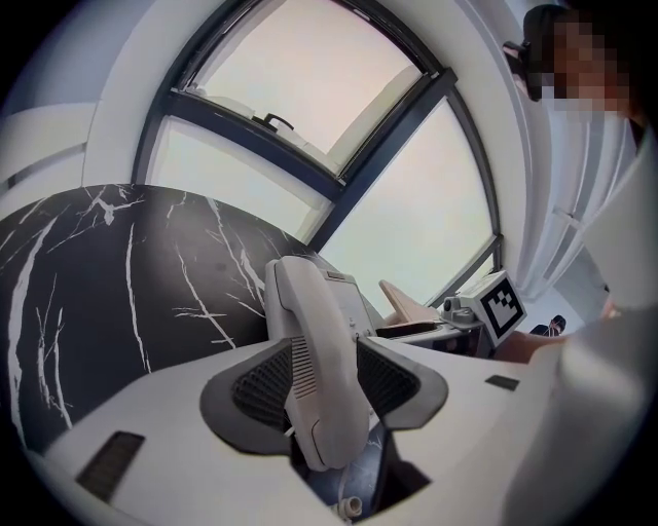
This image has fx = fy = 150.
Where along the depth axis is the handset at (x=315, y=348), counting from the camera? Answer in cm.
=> About 10.9 cm.
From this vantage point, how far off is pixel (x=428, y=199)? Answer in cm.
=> About 83.2 cm.
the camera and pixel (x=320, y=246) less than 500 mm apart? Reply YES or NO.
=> NO.
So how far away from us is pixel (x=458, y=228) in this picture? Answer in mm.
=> About 1023 mm.
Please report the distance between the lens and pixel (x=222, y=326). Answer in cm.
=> About 14.3 cm.
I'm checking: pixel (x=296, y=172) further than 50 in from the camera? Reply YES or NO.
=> NO.
